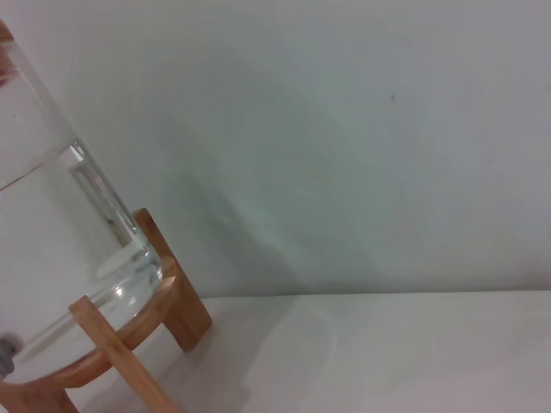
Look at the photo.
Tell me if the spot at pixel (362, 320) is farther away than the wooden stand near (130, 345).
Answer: yep
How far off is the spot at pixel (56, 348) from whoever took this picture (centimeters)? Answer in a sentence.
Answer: The distance between the lens and the spot at pixel (56, 348) is 37.9 cm.
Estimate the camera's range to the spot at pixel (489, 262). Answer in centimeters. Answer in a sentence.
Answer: In this image, the depth of the spot at pixel (489, 262) is roughly 39.6 cm.
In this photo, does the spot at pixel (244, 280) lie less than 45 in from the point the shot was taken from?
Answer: yep
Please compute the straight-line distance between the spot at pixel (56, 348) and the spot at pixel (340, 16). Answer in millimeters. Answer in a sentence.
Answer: A string stretched from the spot at pixel (56, 348) to the spot at pixel (340, 16) would measure 305 mm.
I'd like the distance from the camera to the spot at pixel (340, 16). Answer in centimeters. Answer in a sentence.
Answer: The depth of the spot at pixel (340, 16) is 34.6 cm.
